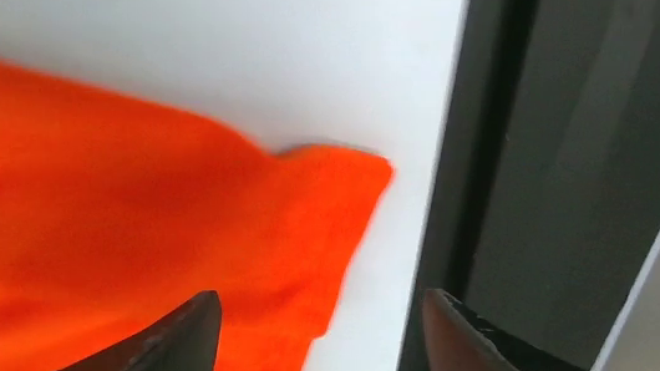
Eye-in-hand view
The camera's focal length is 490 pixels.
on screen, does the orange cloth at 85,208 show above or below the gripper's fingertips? above
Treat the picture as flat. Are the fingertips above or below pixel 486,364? above
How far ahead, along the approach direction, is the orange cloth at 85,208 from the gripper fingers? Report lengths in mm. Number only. 70
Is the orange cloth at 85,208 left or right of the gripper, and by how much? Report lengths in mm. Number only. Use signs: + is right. -108
